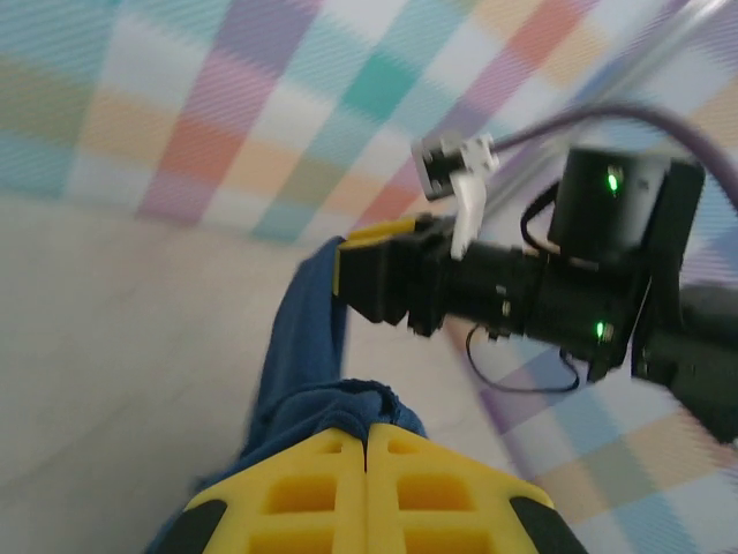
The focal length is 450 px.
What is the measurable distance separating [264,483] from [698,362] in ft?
0.783

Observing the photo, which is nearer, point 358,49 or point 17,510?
point 17,510

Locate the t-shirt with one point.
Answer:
[302,347]

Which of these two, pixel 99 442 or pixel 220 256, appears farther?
pixel 220 256

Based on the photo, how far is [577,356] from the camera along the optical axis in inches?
10.63

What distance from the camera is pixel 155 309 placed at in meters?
0.539

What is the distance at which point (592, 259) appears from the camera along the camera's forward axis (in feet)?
0.809

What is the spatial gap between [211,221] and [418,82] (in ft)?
1.169

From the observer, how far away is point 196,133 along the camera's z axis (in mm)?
551

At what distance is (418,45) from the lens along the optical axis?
0.569 meters

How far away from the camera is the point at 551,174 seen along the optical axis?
2.725ft

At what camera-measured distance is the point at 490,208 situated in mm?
896

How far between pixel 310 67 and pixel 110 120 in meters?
0.235

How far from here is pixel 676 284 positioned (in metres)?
0.233

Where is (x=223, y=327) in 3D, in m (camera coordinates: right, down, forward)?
(-0.180, 0.063, 0.585)

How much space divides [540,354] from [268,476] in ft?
2.729

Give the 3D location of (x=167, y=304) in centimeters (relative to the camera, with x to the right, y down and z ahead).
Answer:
(-23.9, 3.1, 55.5)

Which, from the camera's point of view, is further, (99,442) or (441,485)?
(99,442)
